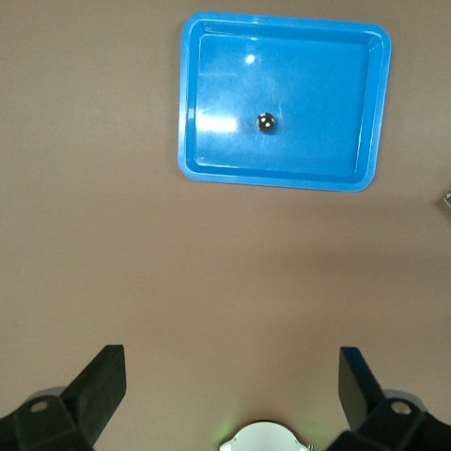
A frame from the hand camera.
Operator: Quick check: width of the blue tray?
Robot: 33.5 cm
Operator: What's the 3D distance the capacitor at (267, 122) to the blue tray at (206, 93)?
Robot: 12.4 cm
Operator: what depth is the capacitor at
Robot: 58.1 cm
